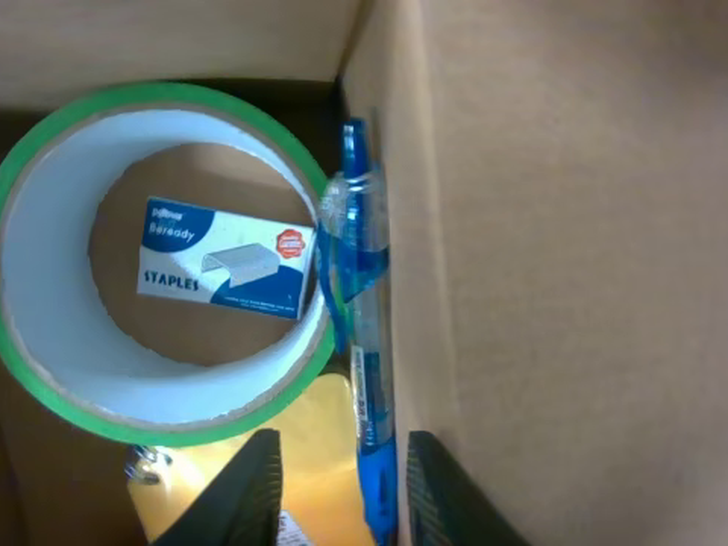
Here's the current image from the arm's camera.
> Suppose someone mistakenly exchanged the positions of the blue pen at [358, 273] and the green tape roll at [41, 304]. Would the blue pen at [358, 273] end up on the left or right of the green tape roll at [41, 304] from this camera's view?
left
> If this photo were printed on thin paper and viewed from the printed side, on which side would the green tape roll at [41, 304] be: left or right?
left
